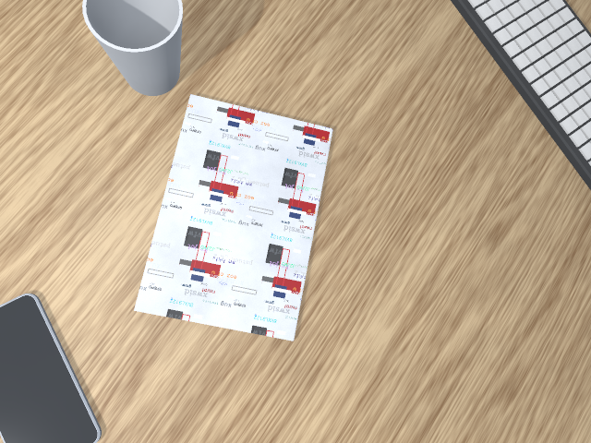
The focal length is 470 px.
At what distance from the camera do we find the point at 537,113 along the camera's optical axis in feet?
1.85

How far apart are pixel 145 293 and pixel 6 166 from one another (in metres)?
0.19

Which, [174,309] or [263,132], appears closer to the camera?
[174,309]

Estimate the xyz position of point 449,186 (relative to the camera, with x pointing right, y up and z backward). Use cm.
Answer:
(17.7, 4.0, -53.7)

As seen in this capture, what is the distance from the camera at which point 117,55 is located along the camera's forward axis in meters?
0.41

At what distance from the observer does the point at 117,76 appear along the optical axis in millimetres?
504

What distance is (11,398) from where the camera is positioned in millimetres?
424

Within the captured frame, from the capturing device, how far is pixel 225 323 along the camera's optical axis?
463mm

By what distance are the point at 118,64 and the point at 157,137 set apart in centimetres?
8.7

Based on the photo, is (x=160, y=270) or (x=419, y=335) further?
(x=419, y=335)

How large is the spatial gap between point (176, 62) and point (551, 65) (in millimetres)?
444

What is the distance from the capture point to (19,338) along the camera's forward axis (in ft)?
1.43

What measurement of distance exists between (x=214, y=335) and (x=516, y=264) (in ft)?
1.13

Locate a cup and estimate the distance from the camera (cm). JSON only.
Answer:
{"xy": [139, 32], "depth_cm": 48.7}

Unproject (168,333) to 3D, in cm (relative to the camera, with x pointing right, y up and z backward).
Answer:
(-12.6, -11.1, -46.2)

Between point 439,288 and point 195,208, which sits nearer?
point 195,208

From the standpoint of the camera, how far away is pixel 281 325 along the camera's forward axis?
0.47 m

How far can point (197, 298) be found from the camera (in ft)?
1.52

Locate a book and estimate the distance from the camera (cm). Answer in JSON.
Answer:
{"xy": [236, 220], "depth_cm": 48.4}
